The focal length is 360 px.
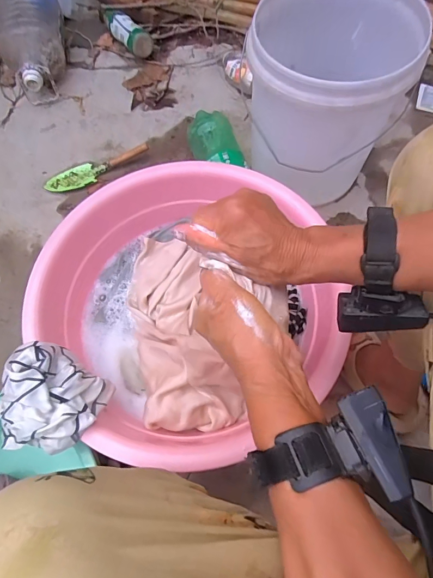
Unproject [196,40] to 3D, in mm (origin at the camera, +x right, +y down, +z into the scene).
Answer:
(-57, -713, 1034)

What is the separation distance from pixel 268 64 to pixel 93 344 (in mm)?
534

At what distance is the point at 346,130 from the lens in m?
0.609

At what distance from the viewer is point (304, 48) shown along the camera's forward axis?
2.388ft

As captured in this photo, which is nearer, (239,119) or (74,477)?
(74,477)

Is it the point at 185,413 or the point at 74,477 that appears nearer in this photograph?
the point at 74,477

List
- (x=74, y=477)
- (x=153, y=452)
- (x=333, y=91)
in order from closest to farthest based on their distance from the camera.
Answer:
(x=74, y=477)
(x=153, y=452)
(x=333, y=91)

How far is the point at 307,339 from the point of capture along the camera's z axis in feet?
1.973

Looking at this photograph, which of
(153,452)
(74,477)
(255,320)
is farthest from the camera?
(153,452)

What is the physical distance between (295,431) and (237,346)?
7.0cm

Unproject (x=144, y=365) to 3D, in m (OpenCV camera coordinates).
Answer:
(-0.120, 0.125, 0.599)

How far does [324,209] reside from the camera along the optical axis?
0.814 m

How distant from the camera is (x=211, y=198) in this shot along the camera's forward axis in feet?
2.198

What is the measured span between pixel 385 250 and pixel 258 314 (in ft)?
0.361

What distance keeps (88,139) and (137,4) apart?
1.486ft

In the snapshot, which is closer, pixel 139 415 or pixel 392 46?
pixel 139 415

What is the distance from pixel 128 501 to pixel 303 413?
125 mm

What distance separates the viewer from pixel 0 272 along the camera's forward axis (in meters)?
0.779

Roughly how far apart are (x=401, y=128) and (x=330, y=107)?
455 millimetres

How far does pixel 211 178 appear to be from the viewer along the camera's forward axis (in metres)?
0.635

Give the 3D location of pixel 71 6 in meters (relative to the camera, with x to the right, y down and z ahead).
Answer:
(-0.425, -0.827, 1.047)

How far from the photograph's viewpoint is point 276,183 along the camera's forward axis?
0.619m

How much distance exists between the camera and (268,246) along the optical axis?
0.300 m
